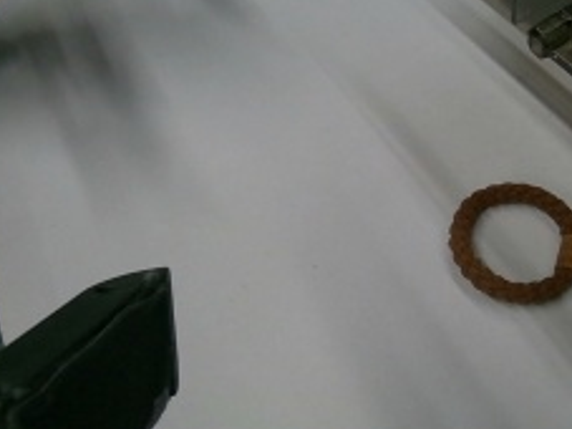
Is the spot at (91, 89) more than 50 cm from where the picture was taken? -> no
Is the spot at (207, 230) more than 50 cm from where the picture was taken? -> no
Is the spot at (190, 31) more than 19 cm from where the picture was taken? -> yes
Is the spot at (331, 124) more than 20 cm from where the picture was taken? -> yes
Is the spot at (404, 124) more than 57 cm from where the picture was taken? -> no
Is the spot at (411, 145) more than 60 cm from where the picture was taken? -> no
